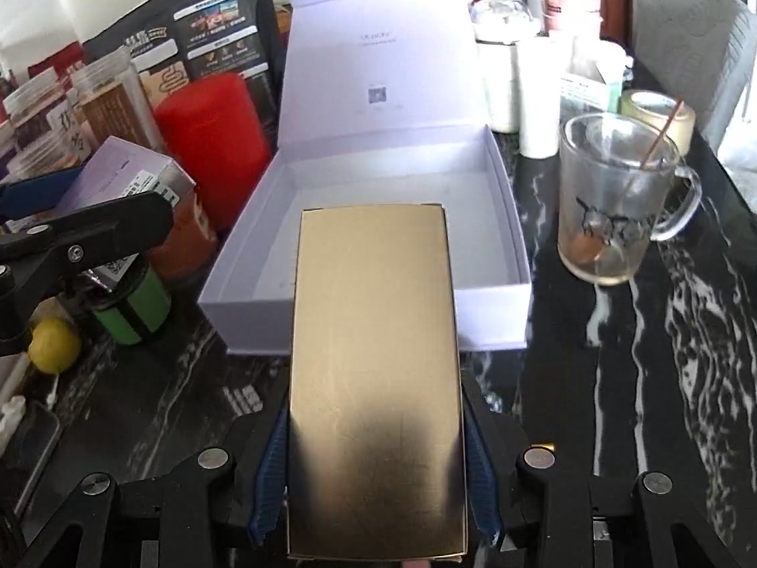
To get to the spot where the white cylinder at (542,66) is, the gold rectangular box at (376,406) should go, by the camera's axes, 16.8 cm right, 23.9 cm up and 25.3 cm forward.
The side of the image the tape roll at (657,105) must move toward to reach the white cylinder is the left.
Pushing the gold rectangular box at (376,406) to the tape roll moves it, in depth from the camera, farther
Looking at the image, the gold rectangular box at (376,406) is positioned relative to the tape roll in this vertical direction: down.
